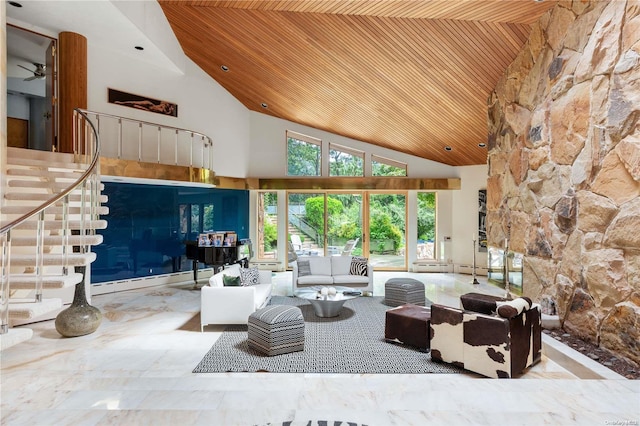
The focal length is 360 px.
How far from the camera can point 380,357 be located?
14.3 feet

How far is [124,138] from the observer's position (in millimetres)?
8156

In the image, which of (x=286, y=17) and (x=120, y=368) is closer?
(x=120, y=368)

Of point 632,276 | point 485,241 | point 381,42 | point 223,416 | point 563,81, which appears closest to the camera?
point 223,416

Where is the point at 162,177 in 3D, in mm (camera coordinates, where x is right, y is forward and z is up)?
(-3199, 7410, 721)

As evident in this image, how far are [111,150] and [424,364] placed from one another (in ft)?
24.8

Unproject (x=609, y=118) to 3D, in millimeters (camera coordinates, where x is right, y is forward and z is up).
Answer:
(3127, 3941, 1021)

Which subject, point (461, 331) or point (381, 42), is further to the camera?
point (381, 42)

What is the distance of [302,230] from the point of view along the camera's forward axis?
36.3 feet

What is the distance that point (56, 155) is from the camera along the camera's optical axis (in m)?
5.88

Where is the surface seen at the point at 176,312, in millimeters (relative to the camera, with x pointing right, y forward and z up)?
(-2523, 6414, -1749)

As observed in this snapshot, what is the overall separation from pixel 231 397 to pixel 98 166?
411cm

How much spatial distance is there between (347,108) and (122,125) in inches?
199

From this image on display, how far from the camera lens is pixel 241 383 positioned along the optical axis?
3252 millimetres

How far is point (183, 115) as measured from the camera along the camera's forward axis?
933 cm

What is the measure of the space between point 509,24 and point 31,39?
8621 millimetres

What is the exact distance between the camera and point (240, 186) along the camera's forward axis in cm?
1052

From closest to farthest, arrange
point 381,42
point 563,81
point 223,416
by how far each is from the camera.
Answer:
1. point 223,416
2. point 563,81
3. point 381,42

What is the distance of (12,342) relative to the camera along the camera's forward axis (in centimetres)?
330

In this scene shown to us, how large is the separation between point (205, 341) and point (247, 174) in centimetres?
666

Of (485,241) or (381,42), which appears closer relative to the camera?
(381,42)

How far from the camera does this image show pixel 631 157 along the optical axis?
3.66m

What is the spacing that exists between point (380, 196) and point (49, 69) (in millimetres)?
8326
